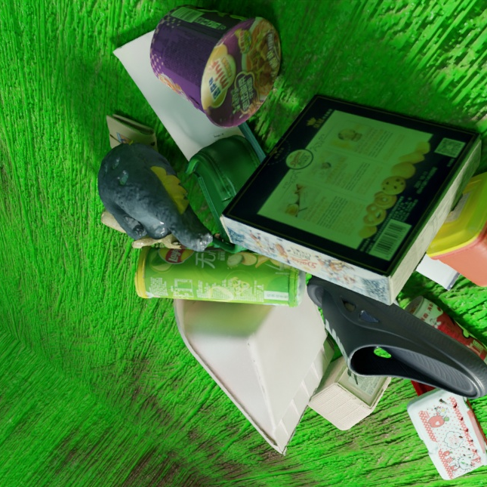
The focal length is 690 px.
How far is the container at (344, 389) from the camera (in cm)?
112.2
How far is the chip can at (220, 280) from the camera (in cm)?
91.9
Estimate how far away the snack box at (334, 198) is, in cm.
65.9
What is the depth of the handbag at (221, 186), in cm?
83.6
